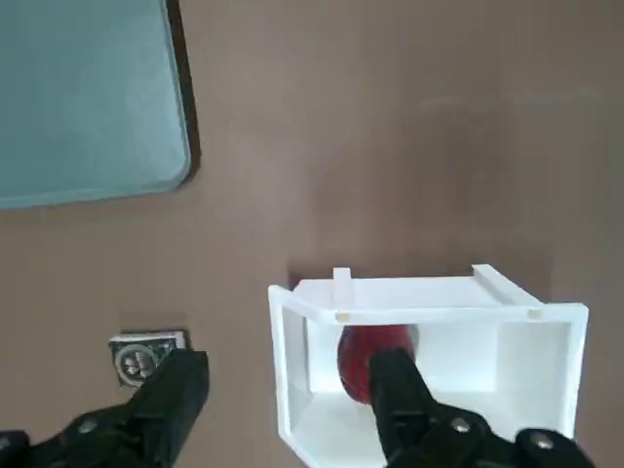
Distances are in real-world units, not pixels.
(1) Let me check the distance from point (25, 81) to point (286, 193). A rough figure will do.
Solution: It comes to 11 inches.
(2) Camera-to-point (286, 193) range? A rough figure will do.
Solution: About 14 inches from the camera.
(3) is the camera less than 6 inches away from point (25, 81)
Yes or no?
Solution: No
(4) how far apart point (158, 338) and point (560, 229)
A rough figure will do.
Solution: approx 16 inches
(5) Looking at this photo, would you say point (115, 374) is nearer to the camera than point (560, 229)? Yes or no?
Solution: No
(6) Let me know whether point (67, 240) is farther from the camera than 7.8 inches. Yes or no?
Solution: Yes
